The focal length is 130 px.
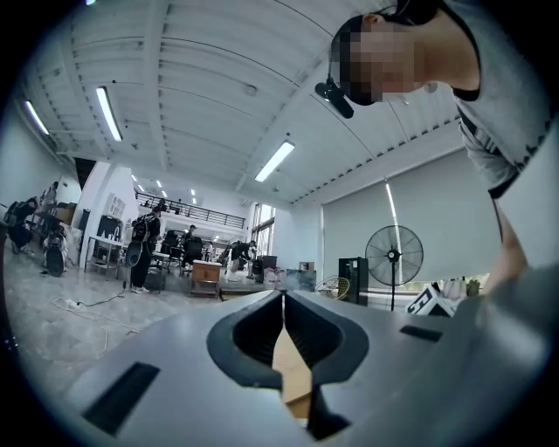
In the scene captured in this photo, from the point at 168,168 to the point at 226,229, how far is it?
4164mm

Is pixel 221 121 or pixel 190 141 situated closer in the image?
pixel 221 121

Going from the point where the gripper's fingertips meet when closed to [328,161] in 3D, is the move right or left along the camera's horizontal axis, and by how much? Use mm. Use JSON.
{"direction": "right", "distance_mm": 952}

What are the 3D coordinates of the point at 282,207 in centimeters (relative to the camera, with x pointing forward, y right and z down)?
(417.1, 3.8, -55.0)

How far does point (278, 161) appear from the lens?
209.9cm

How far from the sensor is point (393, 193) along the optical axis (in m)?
2.031

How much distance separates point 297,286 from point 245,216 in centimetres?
509.2

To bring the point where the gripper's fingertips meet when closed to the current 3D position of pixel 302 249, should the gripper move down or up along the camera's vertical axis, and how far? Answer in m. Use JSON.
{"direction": "down", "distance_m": 0.661}

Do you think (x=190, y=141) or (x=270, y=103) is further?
(x=190, y=141)

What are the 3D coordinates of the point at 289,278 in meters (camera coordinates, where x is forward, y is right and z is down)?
(2.927, 0.191, 1.278)

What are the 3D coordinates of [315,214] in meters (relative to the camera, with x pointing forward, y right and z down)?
(3.513, 0.941, -0.277)

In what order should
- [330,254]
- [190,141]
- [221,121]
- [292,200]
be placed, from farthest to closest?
[292,200] > [330,254] > [190,141] > [221,121]

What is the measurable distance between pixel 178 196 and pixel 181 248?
13.150 ft

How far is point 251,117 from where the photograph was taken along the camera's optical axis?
161.6cm

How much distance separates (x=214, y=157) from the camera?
8.010ft

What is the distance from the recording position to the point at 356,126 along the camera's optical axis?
5.153ft

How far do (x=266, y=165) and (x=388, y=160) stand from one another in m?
2.264

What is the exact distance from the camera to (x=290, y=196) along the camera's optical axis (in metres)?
3.979

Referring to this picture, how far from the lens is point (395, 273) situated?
136.5cm

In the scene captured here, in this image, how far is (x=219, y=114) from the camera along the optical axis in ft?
5.030

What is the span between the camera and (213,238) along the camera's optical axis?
6.368 m

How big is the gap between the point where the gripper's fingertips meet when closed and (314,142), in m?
2.471

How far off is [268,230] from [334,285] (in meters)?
3.944

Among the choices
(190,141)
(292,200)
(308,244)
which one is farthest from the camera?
(292,200)

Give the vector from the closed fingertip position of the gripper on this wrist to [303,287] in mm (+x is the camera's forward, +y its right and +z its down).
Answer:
(2572, 476, 1333)

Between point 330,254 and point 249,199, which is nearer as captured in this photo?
point 330,254

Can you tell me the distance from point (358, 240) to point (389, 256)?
1186 mm
